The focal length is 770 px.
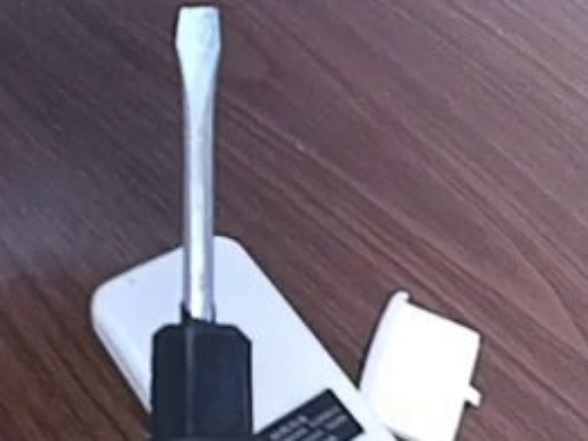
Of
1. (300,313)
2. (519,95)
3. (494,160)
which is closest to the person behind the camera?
(300,313)

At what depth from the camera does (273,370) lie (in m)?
0.216

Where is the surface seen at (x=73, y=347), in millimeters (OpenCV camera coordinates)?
(-68, 39, 226)

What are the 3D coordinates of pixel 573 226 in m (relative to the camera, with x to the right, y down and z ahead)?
(0.119, 0.000, 0.313)

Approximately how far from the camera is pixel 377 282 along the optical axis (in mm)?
269

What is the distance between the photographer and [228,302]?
0.751 ft

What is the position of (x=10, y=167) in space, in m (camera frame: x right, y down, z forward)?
(-0.104, -0.021, 0.269)

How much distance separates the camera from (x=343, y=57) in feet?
1.159

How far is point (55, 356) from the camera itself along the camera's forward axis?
0.733ft

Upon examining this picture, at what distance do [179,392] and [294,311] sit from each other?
16.7 cm

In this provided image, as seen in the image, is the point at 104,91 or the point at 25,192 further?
the point at 104,91

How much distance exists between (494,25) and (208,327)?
0.359 metres

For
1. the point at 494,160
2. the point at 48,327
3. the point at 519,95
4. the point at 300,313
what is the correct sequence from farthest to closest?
the point at 519,95
the point at 494,160
the point at 300,313
the point at 48,327

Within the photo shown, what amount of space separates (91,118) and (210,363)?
0.225m

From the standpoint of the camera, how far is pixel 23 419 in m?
0.208

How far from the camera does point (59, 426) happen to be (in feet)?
0.685

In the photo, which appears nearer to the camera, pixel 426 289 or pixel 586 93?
pixel 426 289

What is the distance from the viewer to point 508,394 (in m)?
0.250

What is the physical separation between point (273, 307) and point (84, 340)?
60 millimetres

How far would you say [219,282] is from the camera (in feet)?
0.765

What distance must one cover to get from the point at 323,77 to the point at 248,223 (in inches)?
3.83

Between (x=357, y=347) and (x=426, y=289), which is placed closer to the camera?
(x=357, y=347)

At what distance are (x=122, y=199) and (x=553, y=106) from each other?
0.220m
